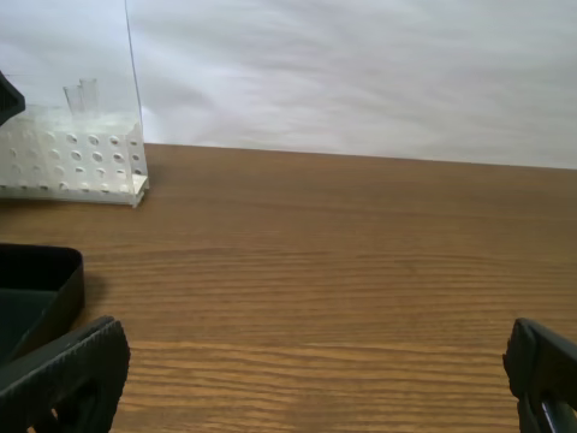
If you were aiming the camera, would you swing it right or left to put the black tray at (x=9, y=292) dead centre?
left
Using clock directions with 12 straight ahead, is the black tray at (x=9, y=292) nearer 3 o'clock or 9 o'clock for someone behind the camera facing the same way?
9 o'clock
